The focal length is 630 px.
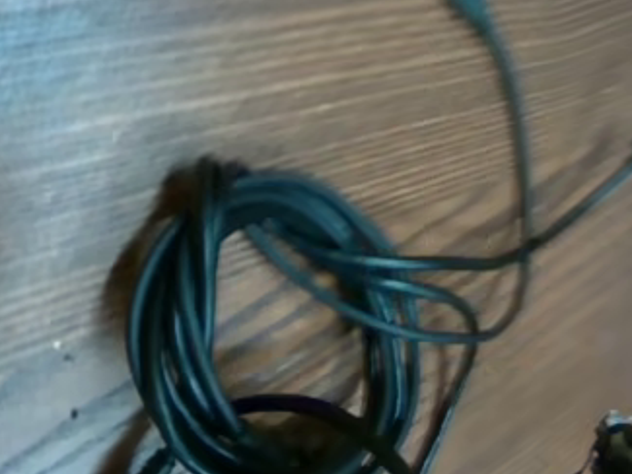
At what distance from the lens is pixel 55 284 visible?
0.569 feet

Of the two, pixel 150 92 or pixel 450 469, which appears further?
pixel 450 469

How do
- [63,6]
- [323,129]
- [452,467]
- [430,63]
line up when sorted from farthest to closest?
[452,467], [430,63], [323,129], [63,6]

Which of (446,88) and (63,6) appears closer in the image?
(63,6)

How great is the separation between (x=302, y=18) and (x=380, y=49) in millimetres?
33

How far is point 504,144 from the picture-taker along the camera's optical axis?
0.261 metres

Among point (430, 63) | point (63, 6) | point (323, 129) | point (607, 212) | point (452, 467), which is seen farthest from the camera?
point (607, 212)

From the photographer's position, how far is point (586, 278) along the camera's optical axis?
0.297 m

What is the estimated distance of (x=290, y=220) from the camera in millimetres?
198

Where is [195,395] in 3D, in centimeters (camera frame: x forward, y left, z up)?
(17.2, 3.3, -4.3)

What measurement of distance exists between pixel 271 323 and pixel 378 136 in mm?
76

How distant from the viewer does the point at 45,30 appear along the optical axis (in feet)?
0.544

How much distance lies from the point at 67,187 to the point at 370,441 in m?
0.115

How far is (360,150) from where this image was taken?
22.4 cm

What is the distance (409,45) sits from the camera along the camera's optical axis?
0.230 meters

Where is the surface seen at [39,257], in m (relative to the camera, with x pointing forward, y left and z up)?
(0.171, 0.075, -0.006)

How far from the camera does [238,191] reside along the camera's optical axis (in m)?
0.179

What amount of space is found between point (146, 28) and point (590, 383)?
0.256m

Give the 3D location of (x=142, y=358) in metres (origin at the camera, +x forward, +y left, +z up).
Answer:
(0.171, 0.047, -0.033)

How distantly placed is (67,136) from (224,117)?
1.87 inches

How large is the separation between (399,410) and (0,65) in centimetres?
16.8

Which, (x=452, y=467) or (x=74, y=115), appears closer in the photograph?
(x=74, y=115)

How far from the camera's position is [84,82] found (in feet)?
0.566
